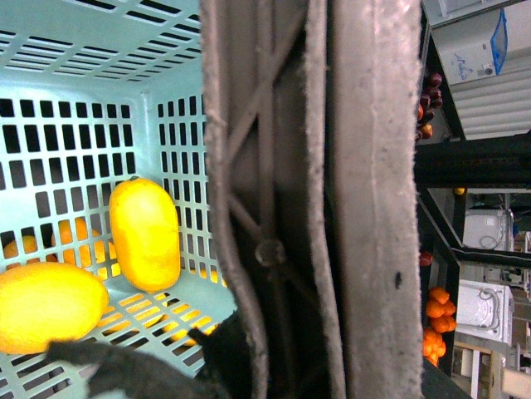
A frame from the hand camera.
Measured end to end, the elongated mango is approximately 11 centimetres.
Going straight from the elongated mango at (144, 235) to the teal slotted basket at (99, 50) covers 15 centimetres.
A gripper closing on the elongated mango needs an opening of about 6 centimetres.
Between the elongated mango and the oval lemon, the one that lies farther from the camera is the elongated mango.
